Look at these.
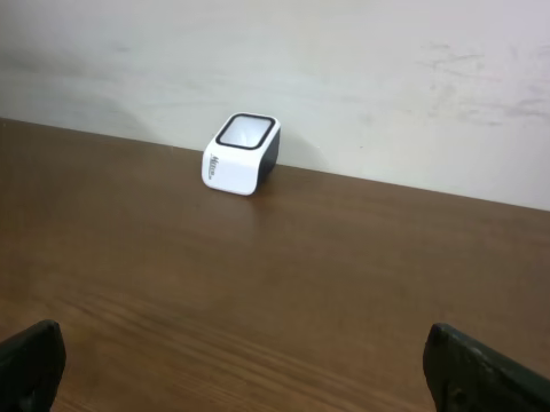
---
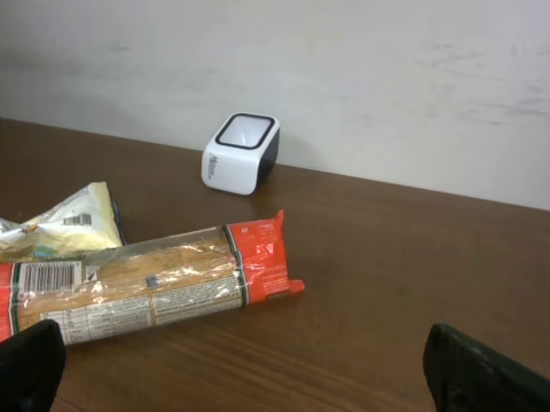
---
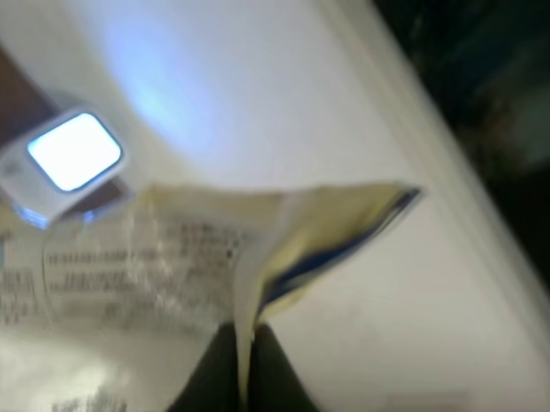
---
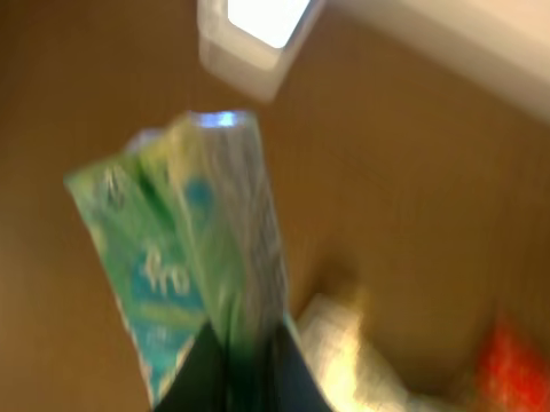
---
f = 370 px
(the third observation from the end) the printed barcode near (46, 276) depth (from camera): 27.2 centimetres
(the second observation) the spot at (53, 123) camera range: 79.4 centimetres
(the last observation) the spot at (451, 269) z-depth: 42.3 centimetres
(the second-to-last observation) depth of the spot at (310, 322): 56.3 centimetres
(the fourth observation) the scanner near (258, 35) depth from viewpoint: 36.2 centimetres
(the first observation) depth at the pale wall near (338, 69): 57.1 centimetres
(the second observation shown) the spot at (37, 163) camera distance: 61.0 centimetres
